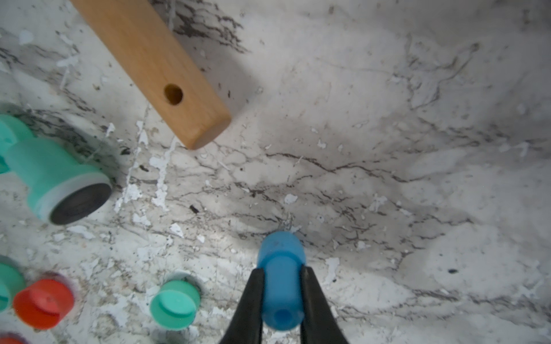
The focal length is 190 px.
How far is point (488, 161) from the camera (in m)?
0.104
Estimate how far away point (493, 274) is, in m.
0.121
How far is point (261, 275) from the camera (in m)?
0.087
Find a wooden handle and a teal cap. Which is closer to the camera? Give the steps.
Wooden handle: pixel (127, 24), depth ≈ 6.5 cm
Teal cap: pixel (175, 304), depth ≈ 11.7 cm
Compare the depths: 6.5 < 11.7
Answer: wooden handle
